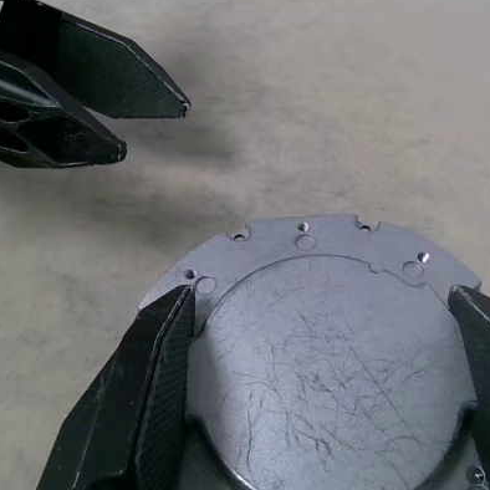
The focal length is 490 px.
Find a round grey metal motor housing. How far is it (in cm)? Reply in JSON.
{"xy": [331, 389], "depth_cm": 8.9}
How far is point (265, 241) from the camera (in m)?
0.12
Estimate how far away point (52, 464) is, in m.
0.06
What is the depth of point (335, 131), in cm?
18.2
